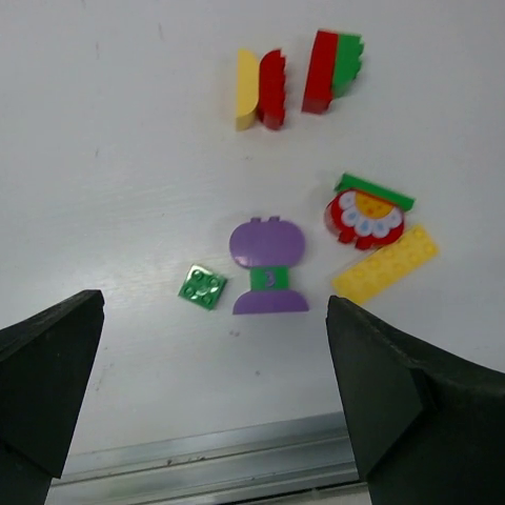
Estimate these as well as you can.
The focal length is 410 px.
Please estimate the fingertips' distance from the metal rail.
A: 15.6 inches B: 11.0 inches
B
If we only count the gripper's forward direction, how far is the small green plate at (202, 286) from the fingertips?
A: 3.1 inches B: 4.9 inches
B
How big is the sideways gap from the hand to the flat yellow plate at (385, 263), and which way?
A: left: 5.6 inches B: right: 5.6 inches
B
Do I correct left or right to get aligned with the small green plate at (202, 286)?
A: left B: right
A
